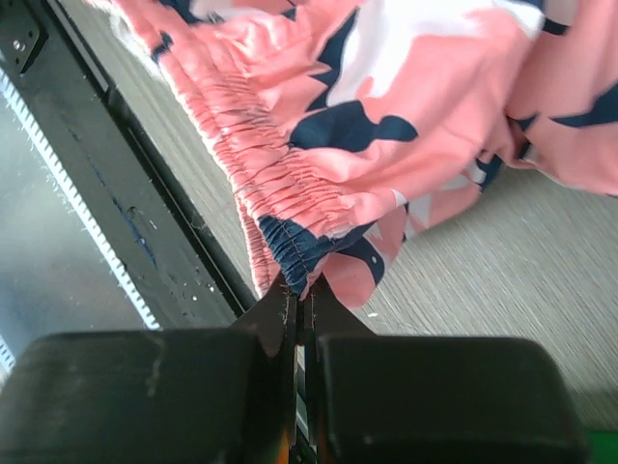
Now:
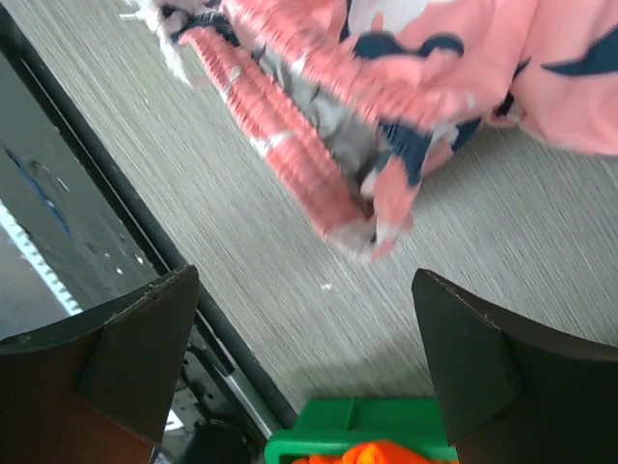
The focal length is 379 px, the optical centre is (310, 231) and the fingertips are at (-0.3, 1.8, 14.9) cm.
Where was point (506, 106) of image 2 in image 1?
[521, 153]
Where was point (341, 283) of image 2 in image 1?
[386, 312]
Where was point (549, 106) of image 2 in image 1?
[563, 152]
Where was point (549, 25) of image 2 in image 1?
[552, 83]
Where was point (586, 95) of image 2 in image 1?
[595, 143]
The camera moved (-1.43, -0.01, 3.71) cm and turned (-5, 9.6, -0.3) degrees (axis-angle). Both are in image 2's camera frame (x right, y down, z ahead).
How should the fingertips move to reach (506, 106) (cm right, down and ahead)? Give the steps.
Match in image 1: (521, 153)
Lens distortion: small
Without the rotation = (521, 153) rotated by (5, -9.6, 0.3) degrees = (448, 126)
Parallax in x = 448 - 506 = -58 px
Pixels from centre = 448 - 310 = 138 px
Depth = (focal length × move right - pixels from centre × move ahead) / parallax = (379 × (-1.43) - 138 × 3.71) / (-58) = (-541.97 - 511.98) / (-58) = -1053.95 / (-58) = 18.2 cm
Right of the camera = (x - centre x) × depth / focal length = (506 - 310) × 18.2 / 379 = 9.4 cm
Down from the camera = (y - centre y) × depth / focal length = (106 - 231) × 18.2 / 379 = -6.0 cm
From the fingertips = (right, down, depth) - fingertips = (9.4, -6.0, 18.2) - (-0.3, 1.8, 14.9) = (9.7, -7.8, 3.3) cm
Between the fingers? no
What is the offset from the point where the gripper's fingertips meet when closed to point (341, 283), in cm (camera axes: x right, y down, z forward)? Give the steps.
Match in image 1: (386, 312)
Lens distortion: small
Without the rotation = (386, 312) rotated by (5, -9.6, 0.3) degrees = (321, 277)
Parallax in x = 321 - 341 = -20 px
Pixels from centre = 321 - 310 = 11 px
Depth = (focal length × move right - pixels from centre × move ahead) / parallax = (379 × (-1.43) - 11 × 3.71) / (-20) = (-541.97 - 40.81) / (-20) = -582.78 / (-20) = 29.1 cm
Right of the camera = (x - centre x) × depth / focal length = (341 - 310) × 29.1 / 379 = 2.4 cm
Down from the camera = (y - centre y) × depth / focal length = (283 - 231) × 29.1 / 379 = 4.0 cm
From the fingertips = (right, down, depth) - fingertips = (2.4, 4.0, 29.1) - (-0.3, 1.8, 14.9) = (2.7, 2.2, 14.2) cm
Between the fingers? no
